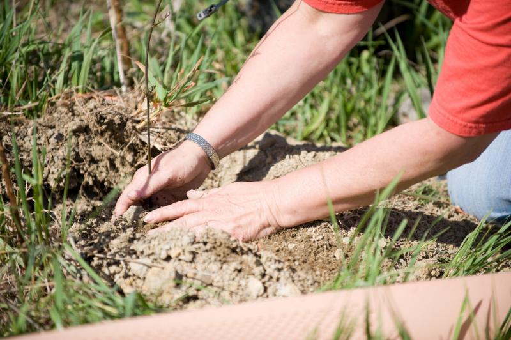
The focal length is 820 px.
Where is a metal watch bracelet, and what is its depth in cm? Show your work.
Location: (205, 148)
Endpoints: (190, 132), (218, 163)
Size in the image = sqrt((218 - 190)^2 + (163 - 132)^2) = 42 px
Physical size: about 5.6 cm
Distance from the camera = focal length * physical size / size in the image = 820 * 5.6 / 42 = 109.3 cm
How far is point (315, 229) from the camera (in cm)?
105.9
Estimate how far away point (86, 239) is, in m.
1.003
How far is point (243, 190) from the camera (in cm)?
103.9
